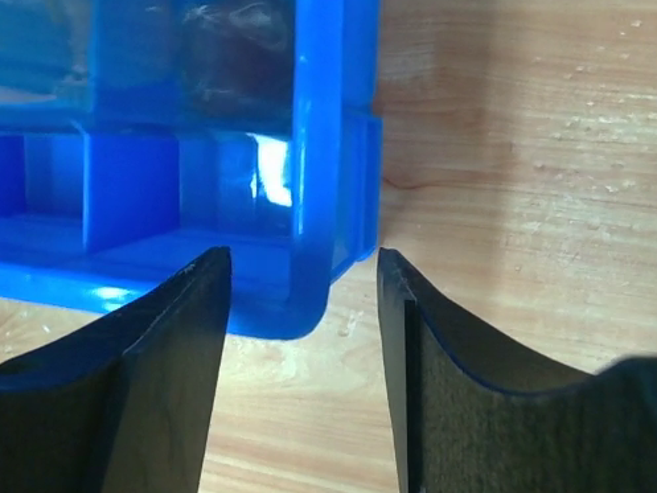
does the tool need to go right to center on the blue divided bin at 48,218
No.
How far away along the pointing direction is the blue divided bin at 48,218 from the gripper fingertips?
Along the tool axis, the blue divided bin at 48,218 sits beyond the tool tip by 7.2 cm.
